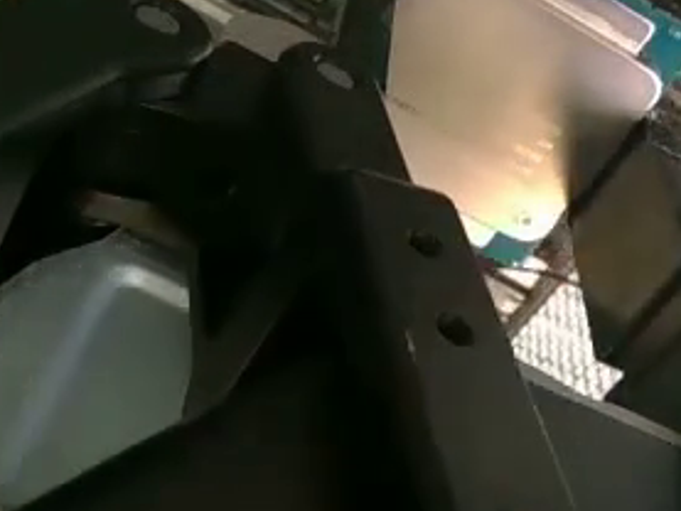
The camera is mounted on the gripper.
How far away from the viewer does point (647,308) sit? 0.127 meters
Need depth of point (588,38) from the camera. 0.138 meters
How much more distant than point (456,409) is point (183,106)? 0.033 meters
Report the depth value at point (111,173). 0.105 meters
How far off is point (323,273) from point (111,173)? 0.030 meters
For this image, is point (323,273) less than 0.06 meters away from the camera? No
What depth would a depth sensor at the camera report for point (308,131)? 0.100 meters
